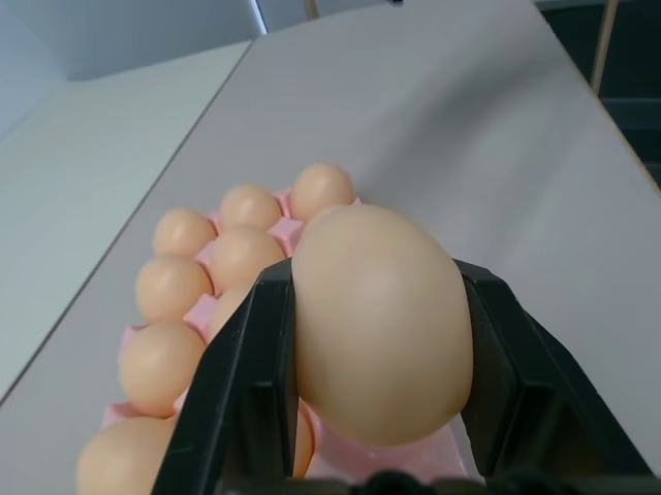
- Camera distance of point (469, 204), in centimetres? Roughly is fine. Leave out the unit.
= 24
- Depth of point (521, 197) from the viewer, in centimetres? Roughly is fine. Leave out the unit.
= 24
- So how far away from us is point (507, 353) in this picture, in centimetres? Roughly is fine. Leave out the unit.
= 6
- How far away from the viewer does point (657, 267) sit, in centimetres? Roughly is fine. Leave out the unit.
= 18
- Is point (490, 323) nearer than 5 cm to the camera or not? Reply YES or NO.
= NO
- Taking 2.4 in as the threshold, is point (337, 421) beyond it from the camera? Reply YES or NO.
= YES
